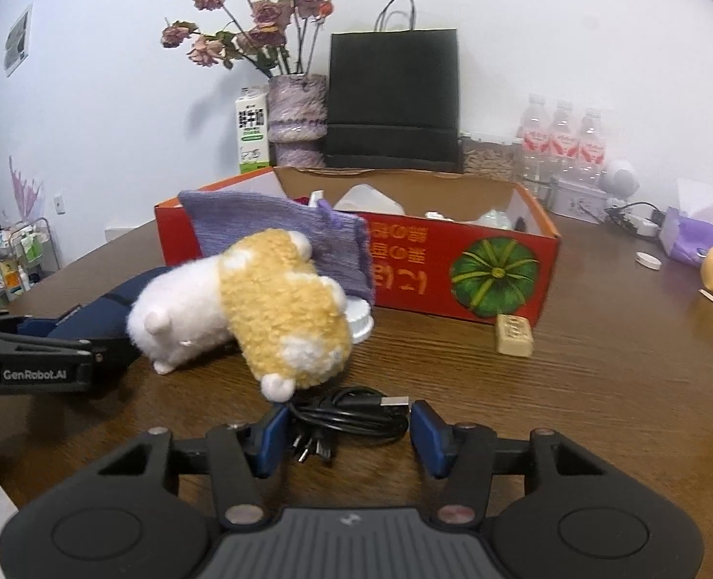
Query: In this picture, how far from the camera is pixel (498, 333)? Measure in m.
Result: 0.222 metres.
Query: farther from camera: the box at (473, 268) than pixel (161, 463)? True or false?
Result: True.
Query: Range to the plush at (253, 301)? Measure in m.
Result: 0.169 metres.
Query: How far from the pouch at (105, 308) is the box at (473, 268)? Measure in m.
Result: 0.256 metres.
